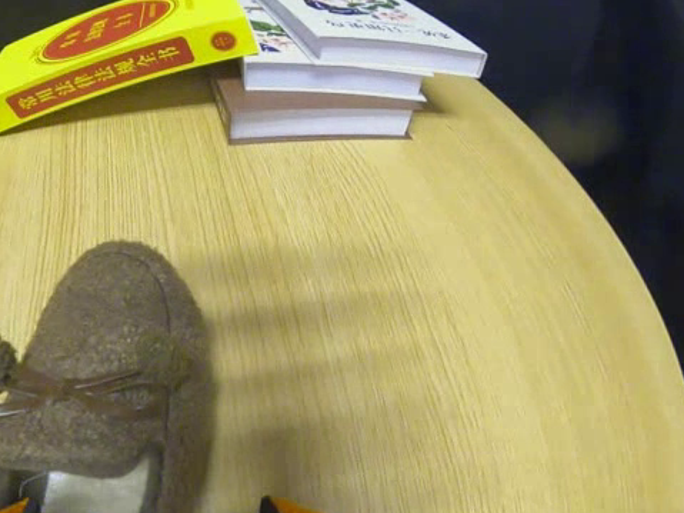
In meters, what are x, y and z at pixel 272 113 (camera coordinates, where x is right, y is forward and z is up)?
(-0.043, 0.332, 0.121)

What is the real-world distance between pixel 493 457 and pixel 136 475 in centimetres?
19.0

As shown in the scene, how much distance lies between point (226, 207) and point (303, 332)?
108mm

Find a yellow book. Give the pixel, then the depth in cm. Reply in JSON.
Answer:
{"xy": [110, 52], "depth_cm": 29.1}

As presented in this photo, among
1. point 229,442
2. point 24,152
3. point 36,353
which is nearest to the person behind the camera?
point 36,353

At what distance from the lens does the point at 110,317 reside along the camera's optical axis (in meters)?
0.17

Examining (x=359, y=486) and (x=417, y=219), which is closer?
(x=359, y=486)

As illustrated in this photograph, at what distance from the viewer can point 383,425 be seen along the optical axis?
22.5 cm

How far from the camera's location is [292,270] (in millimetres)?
273

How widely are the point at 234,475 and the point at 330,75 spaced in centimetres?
31.2

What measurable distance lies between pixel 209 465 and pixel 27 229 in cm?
20.7

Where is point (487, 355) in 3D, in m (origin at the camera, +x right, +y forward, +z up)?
(0.092, 0.270, -0.061)

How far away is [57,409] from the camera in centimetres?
13.0

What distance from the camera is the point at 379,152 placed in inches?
14.55

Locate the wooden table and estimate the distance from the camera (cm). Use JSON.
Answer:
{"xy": [439, 359], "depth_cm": 25.9}

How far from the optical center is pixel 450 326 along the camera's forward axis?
10.84 inches

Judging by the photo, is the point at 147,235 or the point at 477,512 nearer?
the point at 477,512

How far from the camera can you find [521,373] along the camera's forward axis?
0.880ft

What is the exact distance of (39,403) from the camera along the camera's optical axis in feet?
0.43

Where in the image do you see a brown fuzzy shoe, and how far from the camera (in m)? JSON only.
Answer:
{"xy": [102, 402], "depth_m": 0.137}
